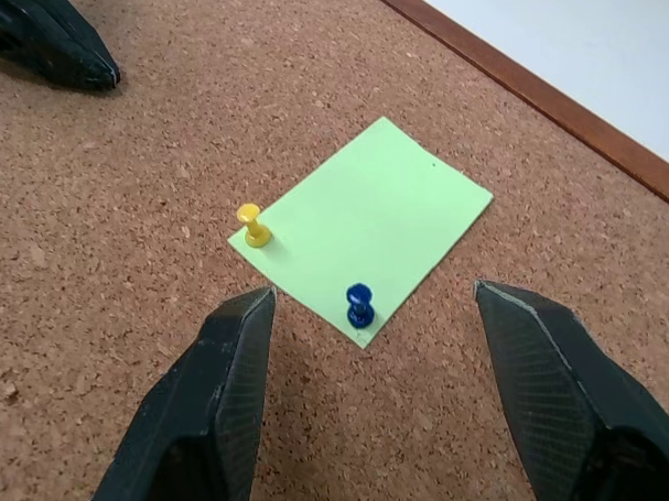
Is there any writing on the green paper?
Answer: No, it looks blank.
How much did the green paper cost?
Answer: The photo can't show that.
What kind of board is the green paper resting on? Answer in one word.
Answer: Cork
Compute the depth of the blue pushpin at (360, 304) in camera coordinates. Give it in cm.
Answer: 10.8 cm
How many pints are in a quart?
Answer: Two pints.
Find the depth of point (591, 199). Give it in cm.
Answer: 15.3 cm
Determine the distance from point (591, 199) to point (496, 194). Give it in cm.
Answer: 3.5 cm
